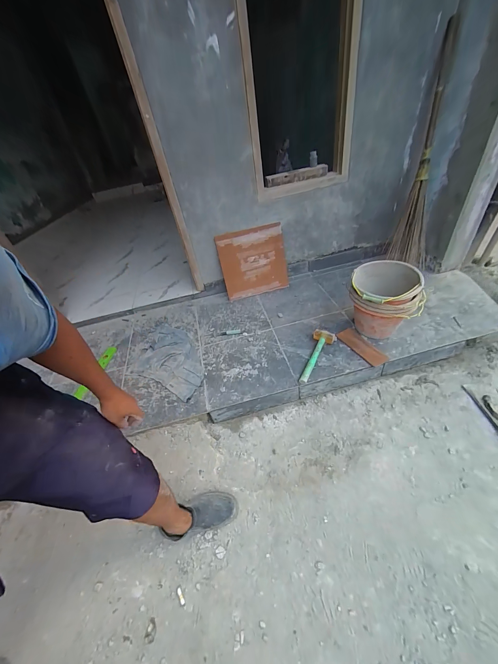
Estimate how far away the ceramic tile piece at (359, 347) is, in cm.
123.9
